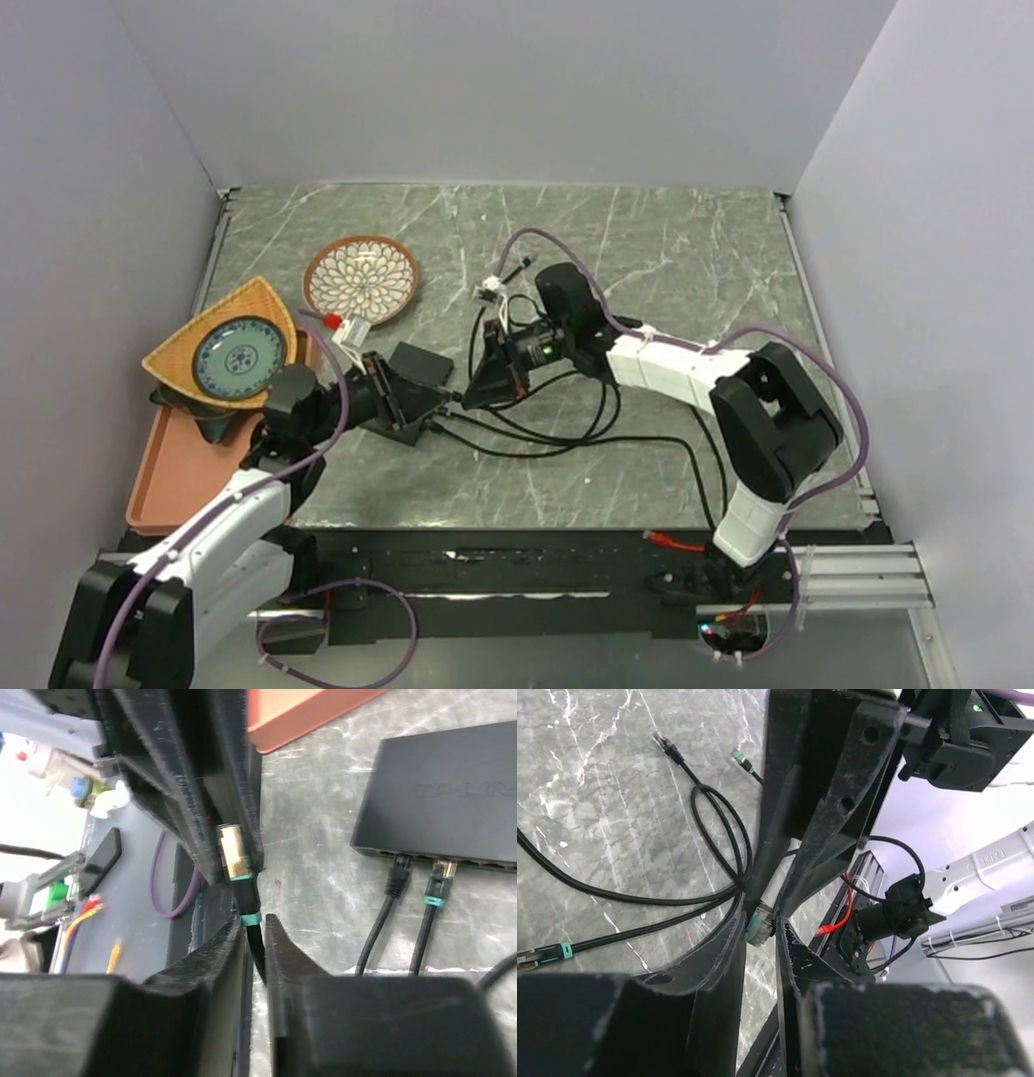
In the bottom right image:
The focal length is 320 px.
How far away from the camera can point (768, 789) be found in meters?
0.165

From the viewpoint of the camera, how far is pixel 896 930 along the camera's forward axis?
52.2 centimetres

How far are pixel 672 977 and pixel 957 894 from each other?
47.3 cm

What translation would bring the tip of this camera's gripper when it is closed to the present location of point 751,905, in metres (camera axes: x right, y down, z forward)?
(-0.007, -0.007, 0.024)

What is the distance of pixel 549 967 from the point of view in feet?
0.715

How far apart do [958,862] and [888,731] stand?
1.279ft

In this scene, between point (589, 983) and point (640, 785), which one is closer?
point (589, 983)

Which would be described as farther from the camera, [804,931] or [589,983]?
[804,931]

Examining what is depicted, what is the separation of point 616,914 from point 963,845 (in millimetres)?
745

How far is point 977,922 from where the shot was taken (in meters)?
0.768

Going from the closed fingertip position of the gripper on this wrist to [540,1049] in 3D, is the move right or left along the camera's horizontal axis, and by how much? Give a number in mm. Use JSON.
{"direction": "left", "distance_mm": 16}

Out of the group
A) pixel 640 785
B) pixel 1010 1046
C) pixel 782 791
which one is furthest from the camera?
pixel 640 785

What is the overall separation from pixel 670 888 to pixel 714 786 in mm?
185

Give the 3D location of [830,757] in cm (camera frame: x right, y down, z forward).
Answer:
(2.8, -6.5, 16.0)

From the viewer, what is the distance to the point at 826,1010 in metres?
0.032

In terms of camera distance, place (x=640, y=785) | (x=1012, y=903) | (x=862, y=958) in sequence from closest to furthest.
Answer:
(x=640, y=785)
(x=862, y=958)
(x=1012, y=903)

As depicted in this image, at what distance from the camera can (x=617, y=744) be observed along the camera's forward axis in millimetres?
339

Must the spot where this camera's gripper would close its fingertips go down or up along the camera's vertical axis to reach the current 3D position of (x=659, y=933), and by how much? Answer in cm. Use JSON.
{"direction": "down", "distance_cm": 2.7}

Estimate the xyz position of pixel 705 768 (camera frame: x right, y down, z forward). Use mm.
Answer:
(-97, -161, 437)

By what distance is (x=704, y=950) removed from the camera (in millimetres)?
98

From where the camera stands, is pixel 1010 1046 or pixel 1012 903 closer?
pixel 1010 1046

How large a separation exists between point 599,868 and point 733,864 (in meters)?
0.165

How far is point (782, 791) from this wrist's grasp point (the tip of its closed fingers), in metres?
0.067

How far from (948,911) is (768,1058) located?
51.1cm

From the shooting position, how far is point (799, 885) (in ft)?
0.560

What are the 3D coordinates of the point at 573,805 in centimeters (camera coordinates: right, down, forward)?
(-17.7, -7.0, 27.7)

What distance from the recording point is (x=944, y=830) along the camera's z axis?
0.726m
